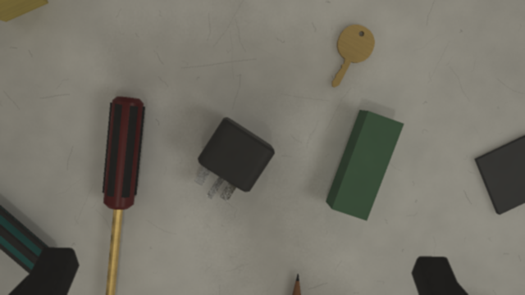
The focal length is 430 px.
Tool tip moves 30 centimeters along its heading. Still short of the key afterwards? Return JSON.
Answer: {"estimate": false}
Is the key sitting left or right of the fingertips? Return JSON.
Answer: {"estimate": "right"}
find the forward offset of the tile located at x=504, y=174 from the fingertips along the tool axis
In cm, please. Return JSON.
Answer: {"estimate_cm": 17.1}
